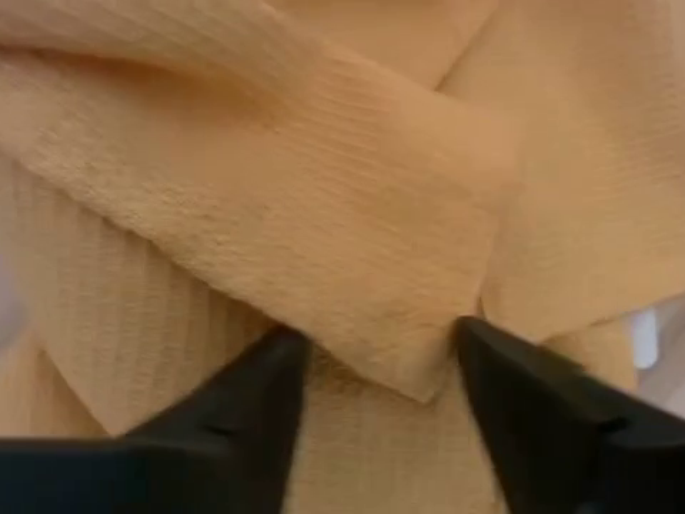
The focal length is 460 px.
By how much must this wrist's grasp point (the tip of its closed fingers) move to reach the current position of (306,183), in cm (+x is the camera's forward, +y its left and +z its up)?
(0.3, 1.7, 3.8)

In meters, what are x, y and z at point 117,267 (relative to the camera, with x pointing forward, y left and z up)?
(0.104, 0.051, -0.002)

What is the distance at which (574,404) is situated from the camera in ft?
0.21

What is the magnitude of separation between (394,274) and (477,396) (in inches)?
1.36

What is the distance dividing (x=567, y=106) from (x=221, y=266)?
0.13m

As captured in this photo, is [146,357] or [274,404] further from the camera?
[146,357]

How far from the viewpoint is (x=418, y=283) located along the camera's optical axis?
11.5cm

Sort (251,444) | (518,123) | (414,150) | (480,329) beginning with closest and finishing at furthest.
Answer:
1. (251,444)
2. (480,329)
3. (414,150)
4. (518,123)

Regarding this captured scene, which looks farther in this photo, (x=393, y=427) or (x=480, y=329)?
(x=393, y=427)

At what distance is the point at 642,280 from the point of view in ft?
0.51

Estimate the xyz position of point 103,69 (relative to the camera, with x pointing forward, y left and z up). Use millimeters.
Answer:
(104, 55, 43)

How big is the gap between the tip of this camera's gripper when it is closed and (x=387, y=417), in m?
0.03

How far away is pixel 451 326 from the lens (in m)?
0.12

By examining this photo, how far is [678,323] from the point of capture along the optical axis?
176 millimetres

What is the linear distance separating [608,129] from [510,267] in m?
0.07

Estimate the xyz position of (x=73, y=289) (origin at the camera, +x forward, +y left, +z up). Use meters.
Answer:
(0.103, 0.061, -0.007)

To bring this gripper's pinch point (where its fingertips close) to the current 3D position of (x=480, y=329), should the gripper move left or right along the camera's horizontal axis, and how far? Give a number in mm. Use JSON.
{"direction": "right", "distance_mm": 20}

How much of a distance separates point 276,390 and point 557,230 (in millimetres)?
112

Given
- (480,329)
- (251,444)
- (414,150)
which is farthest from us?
(414,150)

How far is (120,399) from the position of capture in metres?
0.11

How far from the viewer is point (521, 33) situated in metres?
0.16

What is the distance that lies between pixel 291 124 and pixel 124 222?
0.04 metres

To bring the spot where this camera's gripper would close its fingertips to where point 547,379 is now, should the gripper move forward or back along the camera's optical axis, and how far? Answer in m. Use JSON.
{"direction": "back", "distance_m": 0.038}

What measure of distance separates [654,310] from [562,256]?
0.05 metres

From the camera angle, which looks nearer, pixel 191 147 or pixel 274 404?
pixel 274 404

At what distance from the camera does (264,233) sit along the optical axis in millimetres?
107

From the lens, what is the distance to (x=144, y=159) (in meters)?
0.10
